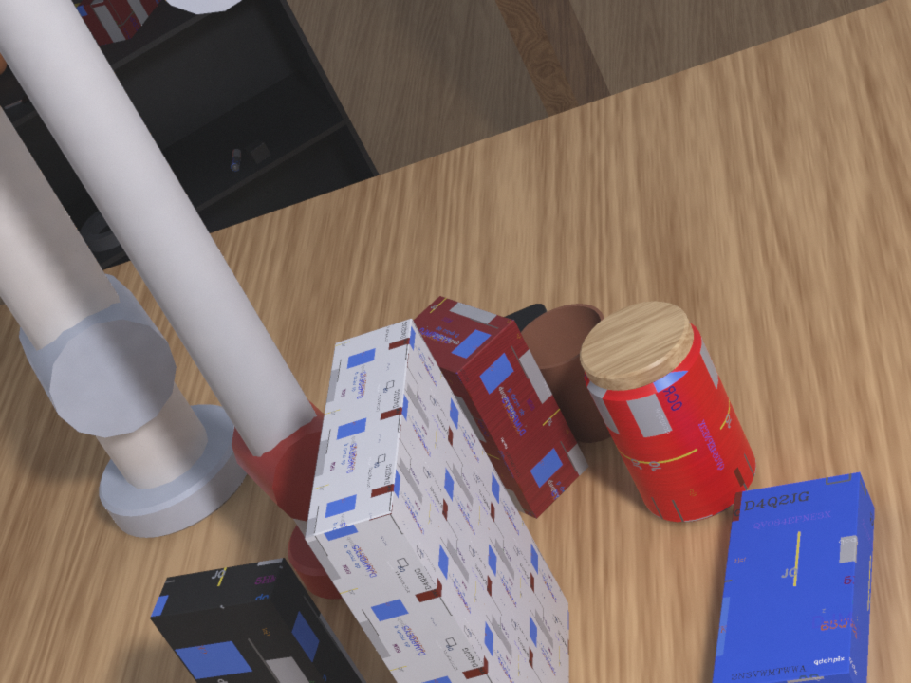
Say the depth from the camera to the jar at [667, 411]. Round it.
135 centimeters

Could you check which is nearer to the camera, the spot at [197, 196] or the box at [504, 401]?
The box at [504, 401]

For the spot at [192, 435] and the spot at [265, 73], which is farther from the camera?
The spot at [265, 73]

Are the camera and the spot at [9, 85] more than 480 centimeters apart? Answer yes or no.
No

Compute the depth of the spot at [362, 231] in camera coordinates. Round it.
195 centimeters

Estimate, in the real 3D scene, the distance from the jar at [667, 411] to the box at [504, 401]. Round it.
15 centimeters

